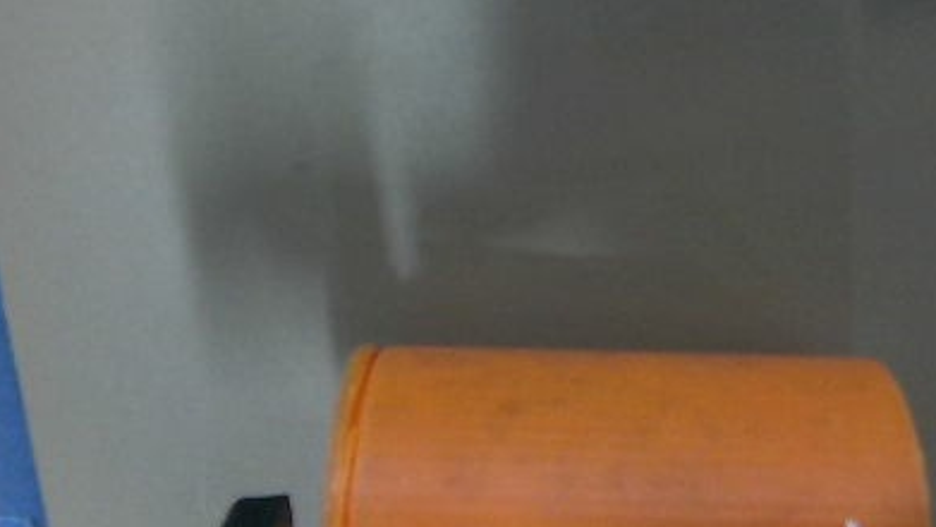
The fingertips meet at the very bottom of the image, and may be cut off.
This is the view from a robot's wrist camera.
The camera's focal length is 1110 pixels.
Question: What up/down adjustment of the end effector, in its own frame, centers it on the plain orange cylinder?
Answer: Up: 0.9 centimeters

